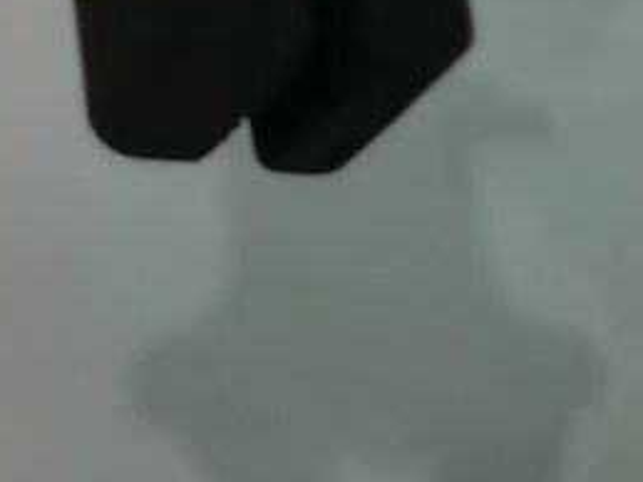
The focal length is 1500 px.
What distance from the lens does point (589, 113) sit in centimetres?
34.7

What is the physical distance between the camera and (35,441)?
26.5cm

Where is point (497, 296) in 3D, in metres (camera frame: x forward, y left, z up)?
(0.309, -0.036, -0.011)

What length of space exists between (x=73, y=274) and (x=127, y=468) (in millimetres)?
41

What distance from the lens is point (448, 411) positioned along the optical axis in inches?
11.38

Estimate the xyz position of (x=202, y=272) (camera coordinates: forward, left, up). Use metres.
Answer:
(0.294, 0.023, -0.006)

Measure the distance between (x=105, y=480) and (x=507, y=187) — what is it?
0.114 m

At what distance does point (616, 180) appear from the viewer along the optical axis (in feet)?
1.105

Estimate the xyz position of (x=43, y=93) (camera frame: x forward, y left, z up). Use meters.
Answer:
(0.311, 0.054, 0.029)

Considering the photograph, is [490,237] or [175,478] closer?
[175,478]

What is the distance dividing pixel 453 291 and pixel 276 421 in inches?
2.00

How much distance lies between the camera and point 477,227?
319 mm

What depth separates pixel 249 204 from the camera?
30.7 centimetres

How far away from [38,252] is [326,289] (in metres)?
0.054

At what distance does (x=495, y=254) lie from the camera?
1.035ft

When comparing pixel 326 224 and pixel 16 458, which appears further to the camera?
pixel 326 224

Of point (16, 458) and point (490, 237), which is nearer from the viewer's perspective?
point (16, 458)

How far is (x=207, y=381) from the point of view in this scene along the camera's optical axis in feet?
0.917

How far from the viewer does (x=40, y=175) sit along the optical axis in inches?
11.78

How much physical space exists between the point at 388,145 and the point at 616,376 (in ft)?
0.229
